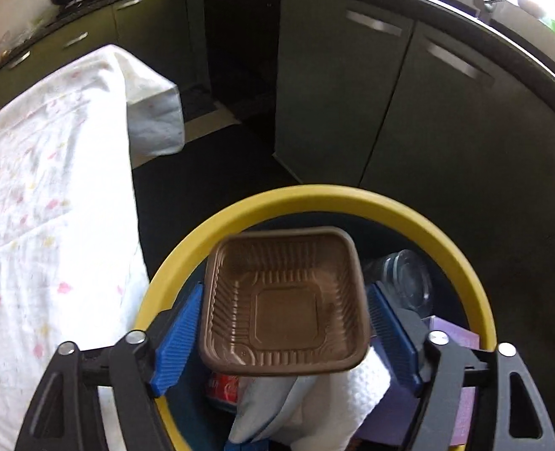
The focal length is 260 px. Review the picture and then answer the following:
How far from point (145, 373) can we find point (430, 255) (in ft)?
0.62

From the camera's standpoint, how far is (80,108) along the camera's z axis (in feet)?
0.56

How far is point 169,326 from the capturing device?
0.08 m

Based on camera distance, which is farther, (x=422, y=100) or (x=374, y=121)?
(x=374, y=121)

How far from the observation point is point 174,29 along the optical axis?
101.6 cm

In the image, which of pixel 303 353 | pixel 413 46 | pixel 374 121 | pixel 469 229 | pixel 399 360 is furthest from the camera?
pixel 374 121

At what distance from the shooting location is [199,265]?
0.526 ft

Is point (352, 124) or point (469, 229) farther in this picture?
point (352, 124)

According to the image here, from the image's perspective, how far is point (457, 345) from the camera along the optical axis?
0.212 feet

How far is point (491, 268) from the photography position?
392mm

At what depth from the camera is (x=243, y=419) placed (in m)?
0.12

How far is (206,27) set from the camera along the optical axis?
904 mm

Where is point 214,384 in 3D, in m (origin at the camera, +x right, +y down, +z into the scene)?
(-0.046, 0.114, 0.156)

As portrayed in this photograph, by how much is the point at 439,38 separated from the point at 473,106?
0.414 ft

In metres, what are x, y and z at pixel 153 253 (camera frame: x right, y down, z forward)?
(-0.442, 0.100, 0.844)

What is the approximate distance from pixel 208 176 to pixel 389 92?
79.8 centimetres

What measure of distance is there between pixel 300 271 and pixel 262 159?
3.256 ft

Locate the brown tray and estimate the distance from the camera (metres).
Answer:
[283, 302], 0.115 metres
